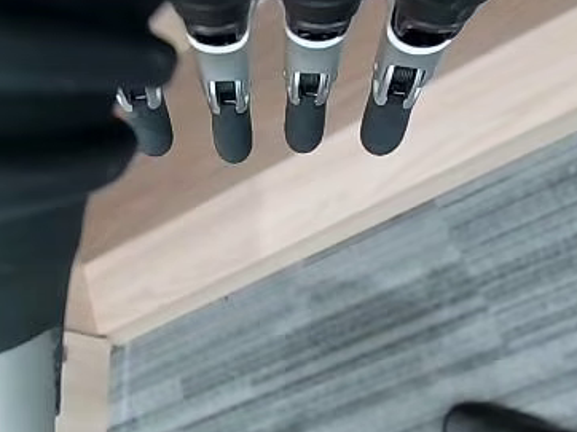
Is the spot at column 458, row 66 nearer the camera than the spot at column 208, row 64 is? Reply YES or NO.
NO.
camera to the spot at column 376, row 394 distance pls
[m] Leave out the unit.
0.597
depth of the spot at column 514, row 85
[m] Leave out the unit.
0.620
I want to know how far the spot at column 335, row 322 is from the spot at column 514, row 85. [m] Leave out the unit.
0.332
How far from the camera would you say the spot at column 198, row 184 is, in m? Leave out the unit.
0.670
